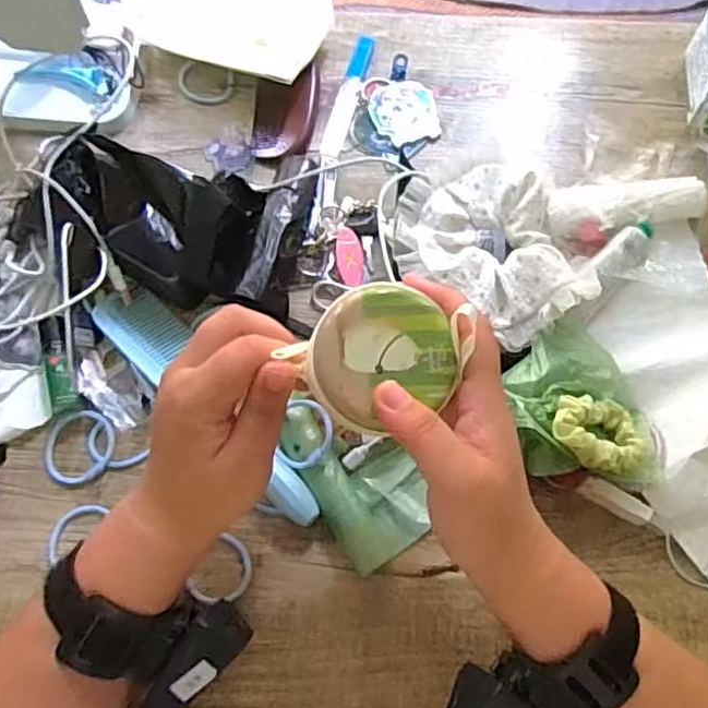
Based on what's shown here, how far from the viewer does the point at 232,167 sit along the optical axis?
1.760ft

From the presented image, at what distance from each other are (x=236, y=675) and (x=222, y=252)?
0.280 meters

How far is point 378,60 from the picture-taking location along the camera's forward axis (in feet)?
1.882

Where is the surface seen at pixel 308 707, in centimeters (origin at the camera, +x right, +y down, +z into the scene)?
(-2.6, 21.6, 39.1)

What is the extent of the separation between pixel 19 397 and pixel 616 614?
1.357ft

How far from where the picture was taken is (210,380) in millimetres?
311

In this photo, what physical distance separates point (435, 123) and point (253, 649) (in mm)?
425

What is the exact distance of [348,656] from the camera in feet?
1.318

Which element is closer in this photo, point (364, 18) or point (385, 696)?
point (385, 696)

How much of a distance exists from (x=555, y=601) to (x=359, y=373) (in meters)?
0.146

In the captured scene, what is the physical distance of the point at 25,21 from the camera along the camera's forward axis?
0.483m

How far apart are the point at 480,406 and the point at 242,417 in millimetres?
114

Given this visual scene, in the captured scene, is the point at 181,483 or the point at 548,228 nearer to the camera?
the point at 181,483

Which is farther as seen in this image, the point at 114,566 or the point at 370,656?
the point at 370,656

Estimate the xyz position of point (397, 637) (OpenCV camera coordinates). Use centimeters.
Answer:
(2.9, 18.0, 40.2)

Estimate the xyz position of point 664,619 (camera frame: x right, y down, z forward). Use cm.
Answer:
(20.1, 17.2, 39.5)

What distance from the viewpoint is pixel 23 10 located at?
47.6 centimetres

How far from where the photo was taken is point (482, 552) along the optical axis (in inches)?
11.70

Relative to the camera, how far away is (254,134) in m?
0.554

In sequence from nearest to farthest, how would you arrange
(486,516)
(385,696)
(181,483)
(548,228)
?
(486,516)
(181,483)
(385,696)
(548,228)

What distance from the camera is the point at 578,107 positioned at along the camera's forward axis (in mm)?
552

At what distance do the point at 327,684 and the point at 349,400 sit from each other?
205 millimetres

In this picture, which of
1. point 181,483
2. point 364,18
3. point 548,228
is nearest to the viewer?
point 181,483
